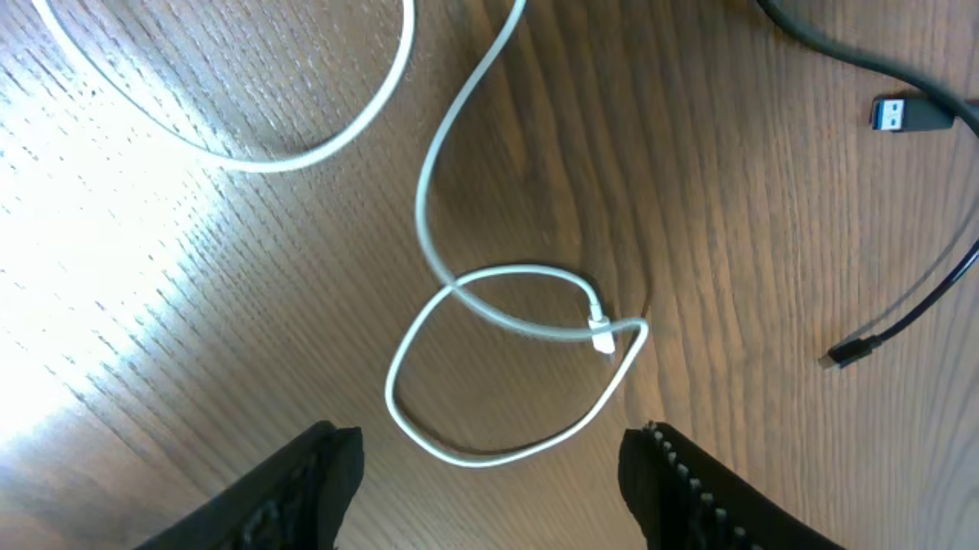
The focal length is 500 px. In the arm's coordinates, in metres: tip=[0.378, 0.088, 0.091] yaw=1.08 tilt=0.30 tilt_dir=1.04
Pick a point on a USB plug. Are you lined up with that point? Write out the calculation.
USB plug: at (910, 113)
Spot straight below the gripper: (408, 248)
Error right in the picture ≈ 0.216 m
Error up in the picture ≈ 0.043 m
Picture right, in the arm's axes = (cos(yaw), sin(yaw)) = (cos(1.08), sin(1.08)) = (0.471, 0.882)
Picture up, in the arm's axes = (-sin(yaw), cos(yaw)) = (-0.882, 0.471)
Move = error right * picture right + error up * picture up = 0.216 * (0.471, 0.882) + 0.043 * (-0.882, 0.471) = (0.064, 0.211) m
New position = tip + move = (0.378, 0.088) + (0.064, 0.211) = (0.442, 0.299) m
Distance to move = sqrt(0.064^2 + 0.211^2) = 0.220 m
Lined up (within 0.02 m)? 0.220 >= 0.02, so no
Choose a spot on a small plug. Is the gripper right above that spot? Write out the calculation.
Small plug: at (842, 355)
Spot straight below the gripper: (408, 248)
Error right in the picture ≈ 0.237 m
Error up in the picture ≈ -0.089 m
Picture right, in the arm's axes = (cos(yaw), sin(yaw)) = (cos(1.08), sin(1.08)) = (0.471, 0.882)
Picture up, in the arm's axes = (-sin(yaw), cos(yaw)) = (-0.882, 0.471)
Move = error right * picture right + error up * picture up = 0.237 * (0.471, 0.882) + (-0.089) * (-0.882, 0.471) = (0.190, 0.167) m
New position = tip + move = (0.378, 0.088) + (0.190, 0.167) = (0.568, 0.255) m
Distance to move = sqrt(0.190^2 + 0.167^2) = 0.253 m
Lined up (within 0.02 m)? 0.253 >= 0.02, so no
